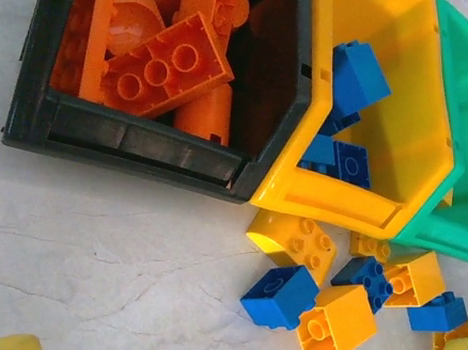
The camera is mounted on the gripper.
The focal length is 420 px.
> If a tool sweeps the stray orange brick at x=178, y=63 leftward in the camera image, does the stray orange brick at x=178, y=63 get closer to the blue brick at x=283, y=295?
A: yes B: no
B: no
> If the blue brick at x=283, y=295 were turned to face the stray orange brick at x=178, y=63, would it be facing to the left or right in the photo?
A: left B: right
A: left
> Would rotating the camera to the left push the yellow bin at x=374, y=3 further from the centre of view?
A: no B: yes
B: yes
